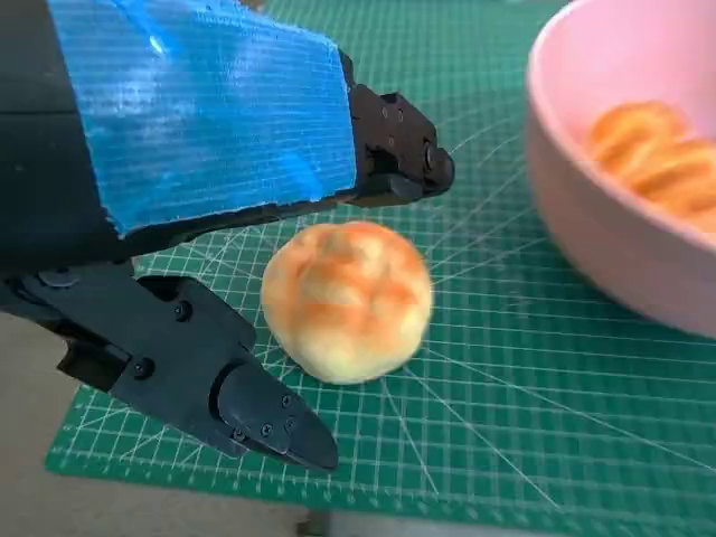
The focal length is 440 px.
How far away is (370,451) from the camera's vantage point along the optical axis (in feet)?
0.61

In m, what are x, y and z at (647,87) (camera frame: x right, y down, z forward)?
(0.159, -0.100, 0.237)

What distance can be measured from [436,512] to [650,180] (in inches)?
6.81

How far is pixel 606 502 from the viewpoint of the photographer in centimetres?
17.1

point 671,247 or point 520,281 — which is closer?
point 671,247

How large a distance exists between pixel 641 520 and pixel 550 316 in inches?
3.55

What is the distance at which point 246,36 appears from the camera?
0.07 metres

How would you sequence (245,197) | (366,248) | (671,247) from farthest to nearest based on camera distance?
1. (366,248)
2. (671,247)
3. (245,197)

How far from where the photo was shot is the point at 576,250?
18.2 cm

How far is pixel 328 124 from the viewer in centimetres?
8.1

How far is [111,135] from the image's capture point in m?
0.05

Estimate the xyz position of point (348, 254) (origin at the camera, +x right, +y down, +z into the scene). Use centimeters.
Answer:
(-0.3, -0.7, 18.7)

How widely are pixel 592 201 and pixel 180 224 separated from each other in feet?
0.46

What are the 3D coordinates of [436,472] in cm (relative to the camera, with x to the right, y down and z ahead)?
(3.3, 8.3, 18.0)

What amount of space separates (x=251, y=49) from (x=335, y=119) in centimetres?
2.1

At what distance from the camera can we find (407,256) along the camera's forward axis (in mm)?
193

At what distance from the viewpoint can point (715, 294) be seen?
14.0 cm

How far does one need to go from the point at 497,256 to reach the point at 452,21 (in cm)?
25.3

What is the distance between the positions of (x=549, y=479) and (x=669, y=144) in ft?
0.53

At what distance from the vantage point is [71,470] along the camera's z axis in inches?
7.36

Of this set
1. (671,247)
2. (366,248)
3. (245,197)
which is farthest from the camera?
(366,248)

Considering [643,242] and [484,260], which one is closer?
[643,242]

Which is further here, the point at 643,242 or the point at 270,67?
the point at 643,242
